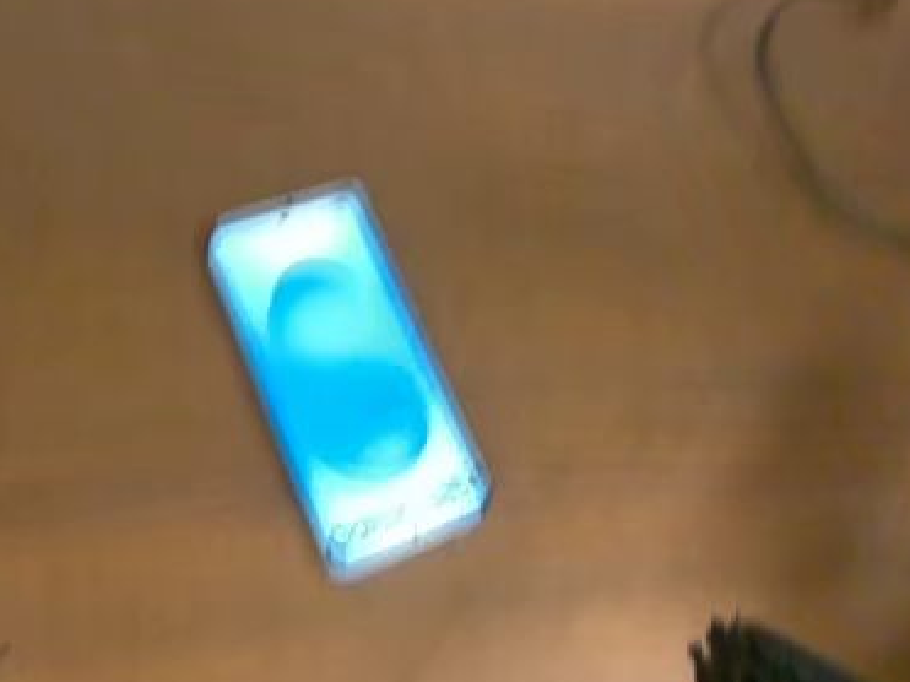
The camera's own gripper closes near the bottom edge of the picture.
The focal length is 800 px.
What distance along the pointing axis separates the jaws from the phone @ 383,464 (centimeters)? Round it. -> 21 cm from the fingertips.
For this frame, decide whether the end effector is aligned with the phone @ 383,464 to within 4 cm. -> nope
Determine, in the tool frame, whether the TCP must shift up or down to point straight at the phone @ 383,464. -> It's down in the gripper's frame.
